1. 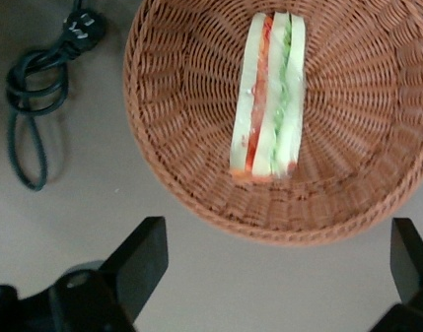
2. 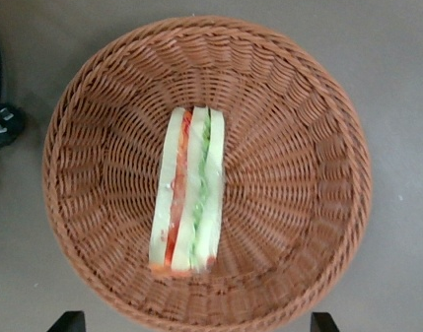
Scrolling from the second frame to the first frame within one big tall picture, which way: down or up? down
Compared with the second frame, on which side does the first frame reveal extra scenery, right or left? left
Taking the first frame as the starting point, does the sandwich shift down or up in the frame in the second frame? down
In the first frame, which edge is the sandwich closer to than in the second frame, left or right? right
